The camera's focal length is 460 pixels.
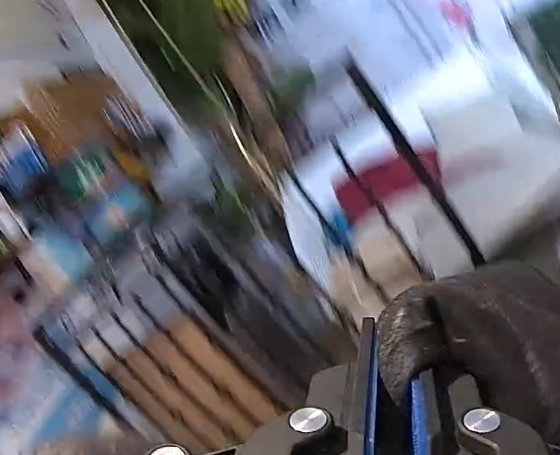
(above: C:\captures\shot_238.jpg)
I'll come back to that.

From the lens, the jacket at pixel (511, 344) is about 0.3 feet away.
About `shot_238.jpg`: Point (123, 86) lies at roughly 8.0 feet from the camera.
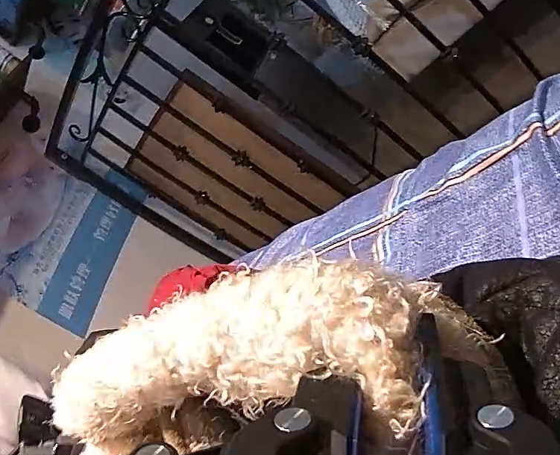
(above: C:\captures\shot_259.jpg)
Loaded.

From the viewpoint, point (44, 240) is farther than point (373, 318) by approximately 3.6 feet.
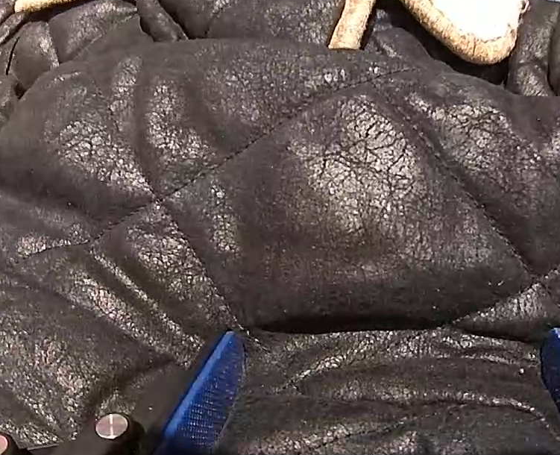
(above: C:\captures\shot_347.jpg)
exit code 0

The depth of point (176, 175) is 0.4 feet.
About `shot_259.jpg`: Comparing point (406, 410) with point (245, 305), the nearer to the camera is point (406, 410).
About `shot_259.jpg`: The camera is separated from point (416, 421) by 0.3 feet.
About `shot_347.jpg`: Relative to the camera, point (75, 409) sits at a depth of 0.4 feet.
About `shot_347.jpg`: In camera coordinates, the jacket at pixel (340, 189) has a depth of 0.4 feet.
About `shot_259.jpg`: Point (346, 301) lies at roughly 0.4 feet from the camera.
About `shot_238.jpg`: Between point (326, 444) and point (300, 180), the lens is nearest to point (326, 444).
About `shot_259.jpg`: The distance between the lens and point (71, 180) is 4.4 feet.
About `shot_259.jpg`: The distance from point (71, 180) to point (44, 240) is 0.7 feet.
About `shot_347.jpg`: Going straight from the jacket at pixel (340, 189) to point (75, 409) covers 0.3 feet.
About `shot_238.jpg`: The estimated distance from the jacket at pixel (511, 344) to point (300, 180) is 6.3 feet.
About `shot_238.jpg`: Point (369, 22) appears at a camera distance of 7.7 feet.
